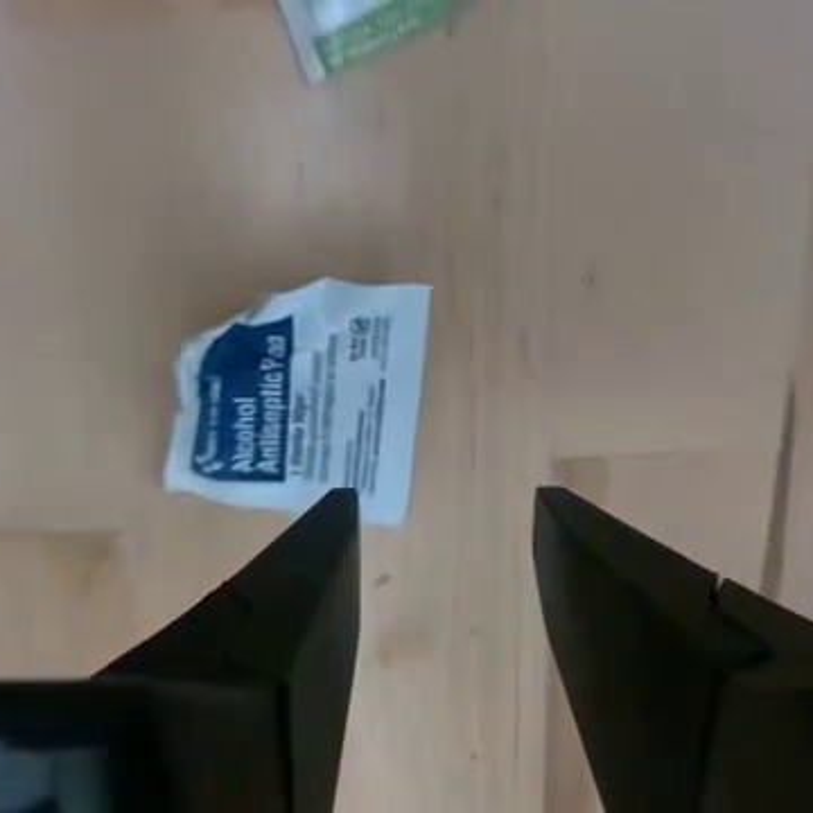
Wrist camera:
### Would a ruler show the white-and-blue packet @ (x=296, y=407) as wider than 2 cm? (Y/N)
Y

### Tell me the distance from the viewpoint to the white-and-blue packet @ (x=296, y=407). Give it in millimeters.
Roughly 134 mm.

